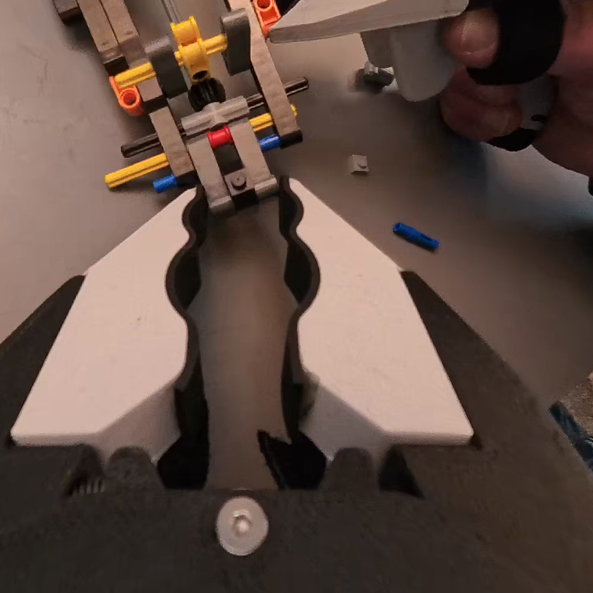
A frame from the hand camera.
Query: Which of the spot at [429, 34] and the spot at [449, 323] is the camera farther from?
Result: The spot at [429, 34].
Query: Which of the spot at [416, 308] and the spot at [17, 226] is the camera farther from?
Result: The spot at [17, 226].
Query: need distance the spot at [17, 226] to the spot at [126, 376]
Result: 89 mm.
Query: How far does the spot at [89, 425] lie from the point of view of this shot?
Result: 64 mm.
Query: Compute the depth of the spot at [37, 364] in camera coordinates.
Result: 71 mm.
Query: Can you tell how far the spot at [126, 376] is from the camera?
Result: 71 mm.
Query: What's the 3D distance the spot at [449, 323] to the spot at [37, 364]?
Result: 76 mm.
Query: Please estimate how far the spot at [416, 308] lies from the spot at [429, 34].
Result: 116 mm.
